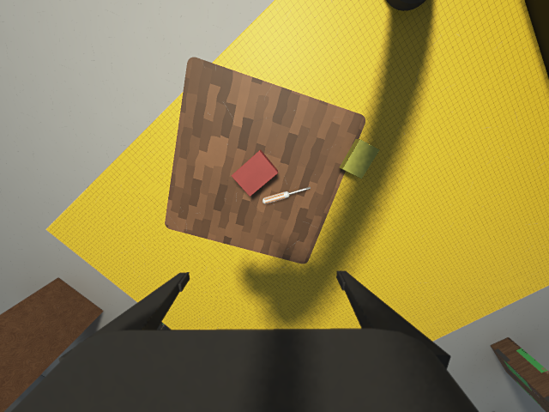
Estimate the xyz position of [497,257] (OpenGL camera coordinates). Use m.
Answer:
(0.525, -0.120, -0.474)

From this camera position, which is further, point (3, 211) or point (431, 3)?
point (3, 211)

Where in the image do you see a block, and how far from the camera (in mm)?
(255, 172), 375 mm

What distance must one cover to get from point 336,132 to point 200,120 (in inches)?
10.20

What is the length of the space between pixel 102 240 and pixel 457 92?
785 millimetres

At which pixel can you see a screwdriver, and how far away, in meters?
(280,196), 0.412 meters

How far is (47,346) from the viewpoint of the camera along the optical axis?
116.3 cm

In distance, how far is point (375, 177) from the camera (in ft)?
1.360

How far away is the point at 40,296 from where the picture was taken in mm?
1263

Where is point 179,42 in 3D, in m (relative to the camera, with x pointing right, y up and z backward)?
(-0.453, 0.780, -0.963)

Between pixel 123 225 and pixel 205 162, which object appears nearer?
pixel 205 162

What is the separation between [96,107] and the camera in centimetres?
105.4

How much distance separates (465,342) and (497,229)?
71.81 inches

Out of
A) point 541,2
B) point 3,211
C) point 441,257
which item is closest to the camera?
point 541,2

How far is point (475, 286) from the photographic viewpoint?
19.72 inches

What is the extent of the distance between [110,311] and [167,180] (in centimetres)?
167.7

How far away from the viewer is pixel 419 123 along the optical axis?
1.252 ft

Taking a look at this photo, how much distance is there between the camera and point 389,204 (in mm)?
433

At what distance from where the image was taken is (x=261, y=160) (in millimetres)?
368
